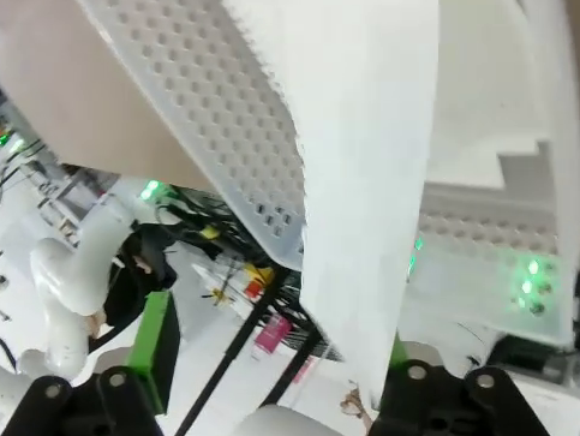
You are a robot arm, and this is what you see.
viewer distance to the white perforated basket at (196, 88) (cm): 25.2
farther from lens, the surface at (503, 40) or the surface at (482, 137): surface at (482, 137)
viewer distance to the surface at (293, 237) (cm): 32.3
shallower of the surface at (417, 255) and the surface at (395, 392): surface at (395, 392)
line length the white perforated basket at (196, 88) to the surface at (293, 237) (cm): 13.1
